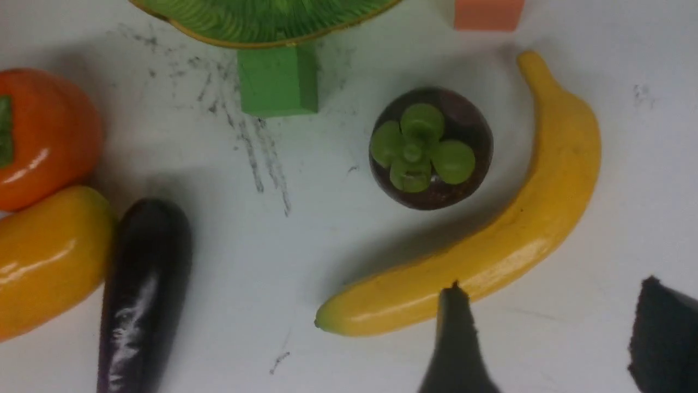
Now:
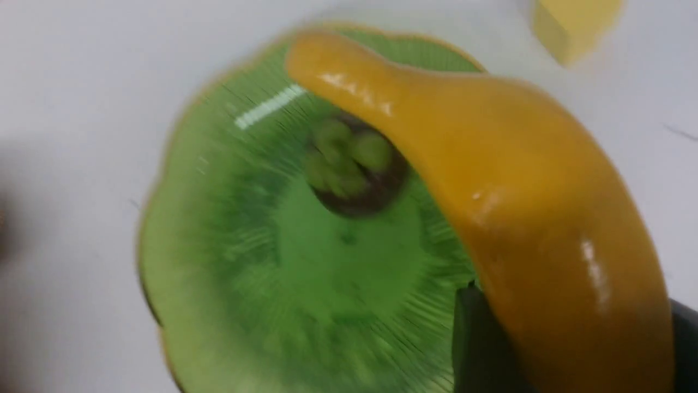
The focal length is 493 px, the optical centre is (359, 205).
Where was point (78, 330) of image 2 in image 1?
out of view
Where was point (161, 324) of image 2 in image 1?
out of view
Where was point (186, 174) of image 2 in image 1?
out of view
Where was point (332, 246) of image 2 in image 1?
out of view
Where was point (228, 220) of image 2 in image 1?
out of view
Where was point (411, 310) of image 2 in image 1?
out of view
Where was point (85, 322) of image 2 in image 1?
out of view
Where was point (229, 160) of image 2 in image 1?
out of view
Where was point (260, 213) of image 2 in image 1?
out of view
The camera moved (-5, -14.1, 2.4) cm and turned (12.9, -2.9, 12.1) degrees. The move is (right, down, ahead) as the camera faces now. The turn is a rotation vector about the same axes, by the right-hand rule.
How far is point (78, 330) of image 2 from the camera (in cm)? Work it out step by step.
Same point in image 1: out of view, so can't triangulate
Estimated depth ≈ 36.4 cm
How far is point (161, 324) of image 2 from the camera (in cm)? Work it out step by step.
Same point in image 1: out of view, so can't triangulate
Estimated depth ≈ 30.3 cm
